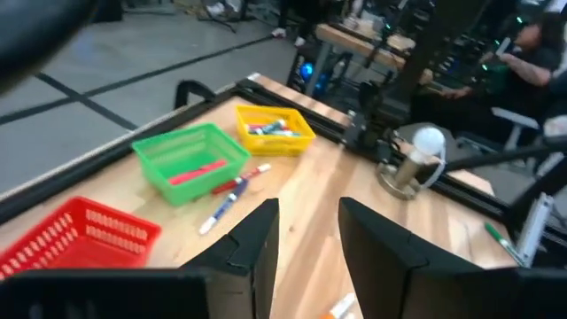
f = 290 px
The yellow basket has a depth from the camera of 57.6 cm.
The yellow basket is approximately 15.7 cm in width.
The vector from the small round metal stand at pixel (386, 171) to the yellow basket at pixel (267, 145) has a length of 28.3 cm.
